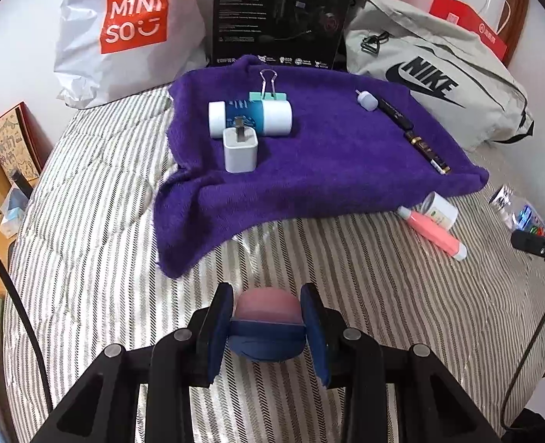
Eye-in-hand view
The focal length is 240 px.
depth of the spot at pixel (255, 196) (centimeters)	15.1
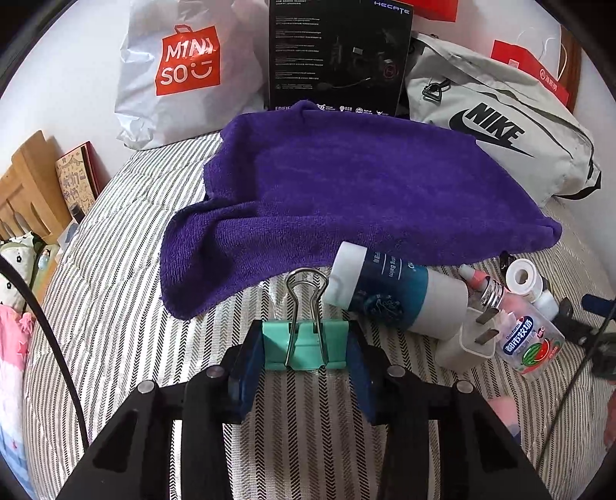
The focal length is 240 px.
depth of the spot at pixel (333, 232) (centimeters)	13.0
